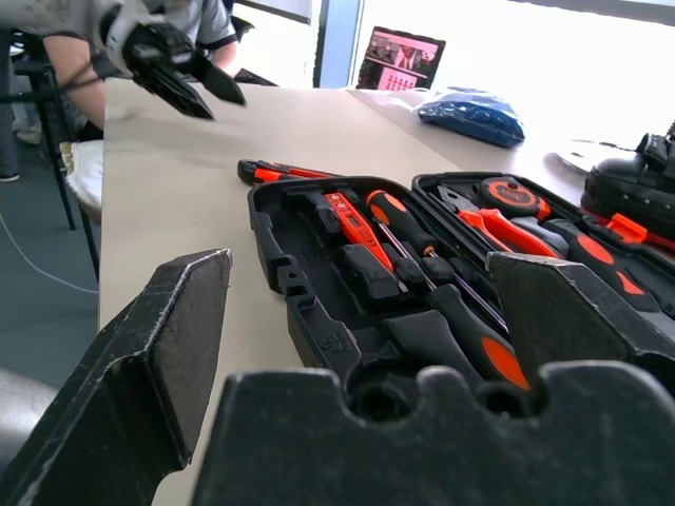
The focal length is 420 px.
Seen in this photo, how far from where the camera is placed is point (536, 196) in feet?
1.282

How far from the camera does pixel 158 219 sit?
1.048 ft

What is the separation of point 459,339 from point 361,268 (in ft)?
0.242

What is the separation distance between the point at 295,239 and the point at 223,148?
0.635 ft

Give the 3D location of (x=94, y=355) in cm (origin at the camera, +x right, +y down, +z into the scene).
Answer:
(-3.4, 1.5, 5.9)

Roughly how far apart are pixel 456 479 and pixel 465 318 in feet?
0.631

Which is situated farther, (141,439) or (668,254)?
(668,254)

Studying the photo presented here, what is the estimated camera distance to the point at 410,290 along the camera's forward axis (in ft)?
0.842

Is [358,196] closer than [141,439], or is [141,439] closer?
[141,439]

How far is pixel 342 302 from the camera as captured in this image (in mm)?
253

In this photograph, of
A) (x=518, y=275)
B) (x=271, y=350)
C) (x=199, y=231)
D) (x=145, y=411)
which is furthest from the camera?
(x=199, y=231)

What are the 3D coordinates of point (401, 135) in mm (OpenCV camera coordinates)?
(101, -168, 599)

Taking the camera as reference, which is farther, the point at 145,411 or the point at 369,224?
the point at 369,224

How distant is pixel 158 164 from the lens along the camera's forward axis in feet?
1.290

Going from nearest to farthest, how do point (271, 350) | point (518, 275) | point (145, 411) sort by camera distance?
point (145, 411) < point (518, 275) < point (271, 350)

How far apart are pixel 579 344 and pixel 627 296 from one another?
0.257m

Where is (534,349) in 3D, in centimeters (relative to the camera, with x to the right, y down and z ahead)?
(4.0, 1.9, 8.2)

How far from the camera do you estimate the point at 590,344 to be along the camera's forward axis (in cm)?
6.6

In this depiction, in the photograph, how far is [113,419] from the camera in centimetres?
5.7

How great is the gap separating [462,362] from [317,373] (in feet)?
0.549

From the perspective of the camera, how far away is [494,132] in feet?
1.983

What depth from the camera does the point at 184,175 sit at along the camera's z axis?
1.264 feet

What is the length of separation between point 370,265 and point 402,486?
22.3 cm
